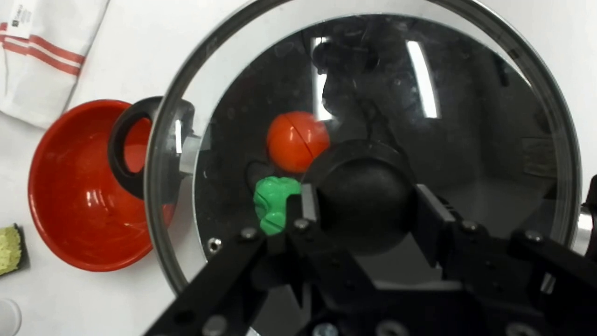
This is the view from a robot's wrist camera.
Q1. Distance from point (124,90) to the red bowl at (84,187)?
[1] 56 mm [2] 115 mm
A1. 2

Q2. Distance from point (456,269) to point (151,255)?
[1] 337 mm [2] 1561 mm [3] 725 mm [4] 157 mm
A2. 1

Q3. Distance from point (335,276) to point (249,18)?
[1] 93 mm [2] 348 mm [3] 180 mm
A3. 3

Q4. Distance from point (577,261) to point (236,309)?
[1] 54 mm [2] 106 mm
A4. 2

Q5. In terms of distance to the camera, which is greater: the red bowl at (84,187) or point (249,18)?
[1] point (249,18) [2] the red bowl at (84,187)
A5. 2

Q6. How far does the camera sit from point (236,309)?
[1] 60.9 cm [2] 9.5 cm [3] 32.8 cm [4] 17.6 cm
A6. 2

